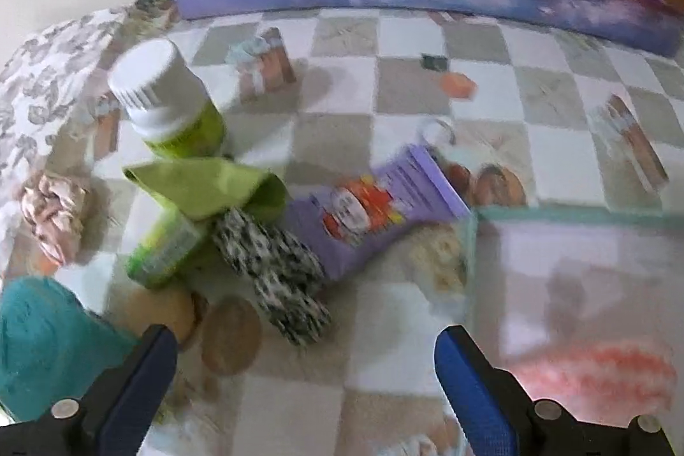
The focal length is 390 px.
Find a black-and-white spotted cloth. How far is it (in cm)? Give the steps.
Pixel: (286, 272)
Edges: (234, 209), (324, 331)
Apparent size = √((324 − 234)² + (331 − 209)²) = 152 px
True size ≈ 8.6 cm
Distance from the camera = focal length × true size / apparent size = 390 × 8.6 / 152 = 22.1 cm
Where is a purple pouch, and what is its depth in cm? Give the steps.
Pixel: (350, 222)
Edges: (355, 179), (388, 244)
Apparent size = √((388 − 355)² + (244 − 179)²) = 73 px
True size ≈ 4.6 cm
Distance from the camera = focal length × true size / apparent size = 390 × 4.6 / 73 = 24.6 cm
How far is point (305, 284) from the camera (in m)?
0.215
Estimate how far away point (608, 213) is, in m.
0.197
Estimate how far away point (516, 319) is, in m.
0.207
